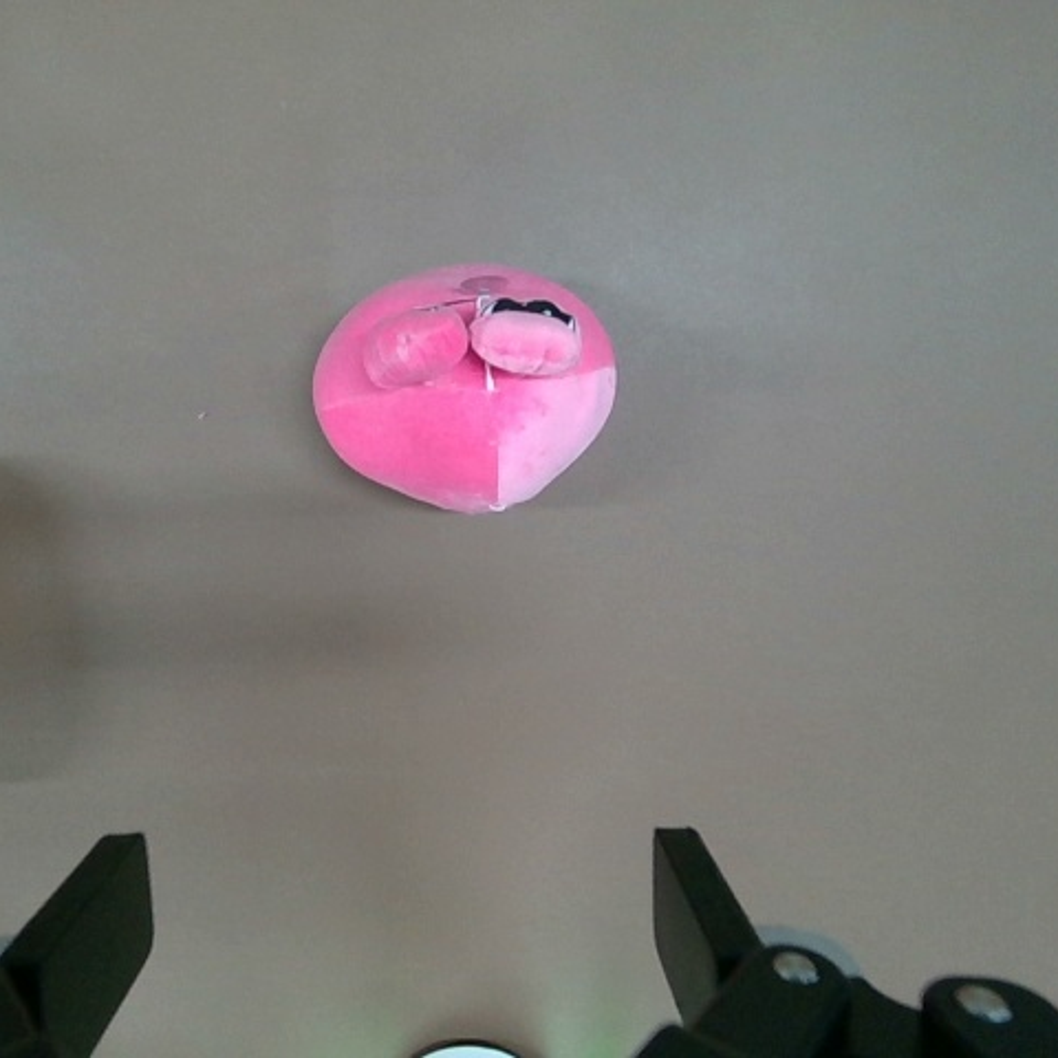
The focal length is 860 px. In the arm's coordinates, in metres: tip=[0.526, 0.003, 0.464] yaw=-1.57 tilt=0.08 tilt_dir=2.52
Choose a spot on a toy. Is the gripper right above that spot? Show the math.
Toy: at (466, 406)
Spot straight below the gripper: (467, 500)
Error right in the image ≈ 0.003 m
Error up in the image ≈ 0.072 m
Image right, in the arm's axes = (cos(yaw), sin(yaw)) = (cos(-1.57), sin(-1.57)) = (0.001, -1.000)
Image up, in the arm's axes = (-sin(yaw), cos(yaw)) = (1.000, 0.001)
Move = error right × image right + error up × image up = 0.003 × (0.001, -1.000) + 0.072 × (1.000, 0.001) = (0.072, -0.003) m
New position = tip + move = (0.526, 0.003) + (0.072, -0.003) = (0.598, 0.000) m
Length of the move = √(0.072² + (-0.003)²) = 0.072 m
Lined up (within 0.02 m)? 0.072 ≥ 0.02, so no
